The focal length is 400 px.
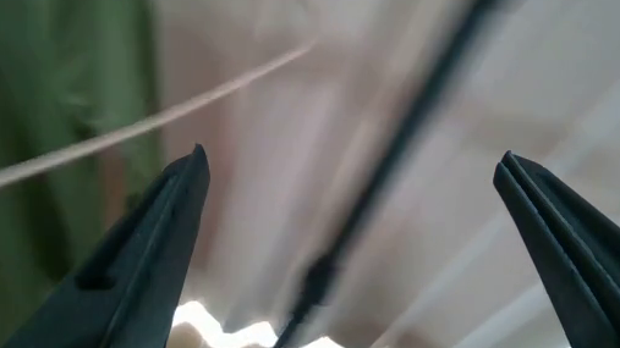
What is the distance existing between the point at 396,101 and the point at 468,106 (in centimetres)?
10.1

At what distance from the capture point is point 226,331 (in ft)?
3.238

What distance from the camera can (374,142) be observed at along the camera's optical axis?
58.0 cm

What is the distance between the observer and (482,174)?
62.4 centimetres

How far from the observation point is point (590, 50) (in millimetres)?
467

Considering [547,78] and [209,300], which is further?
[209,300]

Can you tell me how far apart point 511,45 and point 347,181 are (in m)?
0.299

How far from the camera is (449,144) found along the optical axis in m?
0.586

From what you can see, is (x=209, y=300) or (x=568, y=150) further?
(x=209, y=300)

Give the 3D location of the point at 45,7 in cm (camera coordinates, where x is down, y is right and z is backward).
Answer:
(-16.7, -26.6, -41.2)

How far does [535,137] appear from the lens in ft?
1.870

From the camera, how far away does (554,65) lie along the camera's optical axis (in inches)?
19.04

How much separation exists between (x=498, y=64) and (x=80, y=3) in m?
0.470

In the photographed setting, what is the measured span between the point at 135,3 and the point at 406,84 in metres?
0.320

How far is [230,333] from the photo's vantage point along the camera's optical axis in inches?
38.75

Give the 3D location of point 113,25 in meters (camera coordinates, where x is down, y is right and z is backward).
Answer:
(-0.157, -0.207, -0.428)

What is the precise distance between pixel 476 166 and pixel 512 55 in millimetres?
193

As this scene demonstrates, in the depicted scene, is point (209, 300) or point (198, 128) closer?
point (198, 128)

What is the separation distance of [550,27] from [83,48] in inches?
20.54

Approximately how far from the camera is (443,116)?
21.65 inches

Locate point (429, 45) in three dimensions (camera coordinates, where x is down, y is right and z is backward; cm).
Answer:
(-15.0, 13.9, -46.3)
